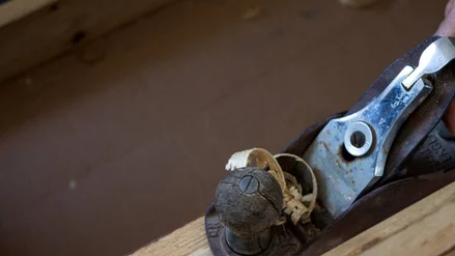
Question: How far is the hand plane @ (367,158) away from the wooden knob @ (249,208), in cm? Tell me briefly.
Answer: My estimate is 9.9cm.

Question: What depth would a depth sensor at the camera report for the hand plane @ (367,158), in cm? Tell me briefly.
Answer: Close to 64.9cm.

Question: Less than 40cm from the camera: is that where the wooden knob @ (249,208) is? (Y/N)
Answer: N

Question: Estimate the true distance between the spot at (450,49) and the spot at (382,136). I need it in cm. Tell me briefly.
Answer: Approximately 6.8cm.

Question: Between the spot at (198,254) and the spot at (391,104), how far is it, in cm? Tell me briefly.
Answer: Around 14.8cm, point to point.

